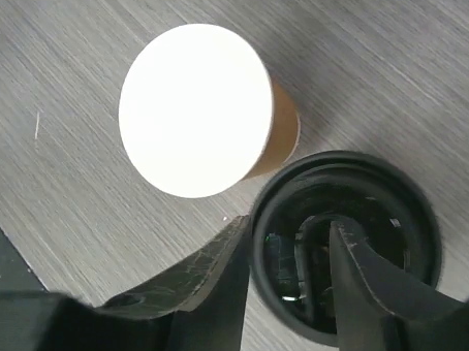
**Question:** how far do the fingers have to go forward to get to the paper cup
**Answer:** 70 mm

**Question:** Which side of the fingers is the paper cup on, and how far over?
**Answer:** 42 mm to the left

